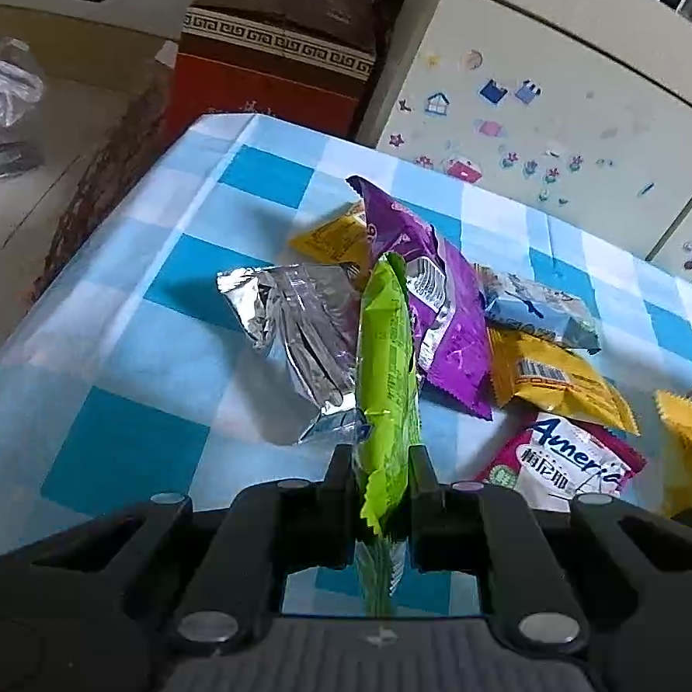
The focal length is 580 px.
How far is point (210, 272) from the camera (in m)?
0.288
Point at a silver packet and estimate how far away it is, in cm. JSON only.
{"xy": [295, 312], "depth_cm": 25.1}
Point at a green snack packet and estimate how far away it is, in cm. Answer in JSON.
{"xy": [386, 343], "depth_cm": 13.5}
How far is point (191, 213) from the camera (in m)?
0.314
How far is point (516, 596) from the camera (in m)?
0.065
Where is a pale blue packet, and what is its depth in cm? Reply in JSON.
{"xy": [515, 301], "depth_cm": 31.5}
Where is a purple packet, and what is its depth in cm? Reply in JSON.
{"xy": [446, 308], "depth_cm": 26.3}
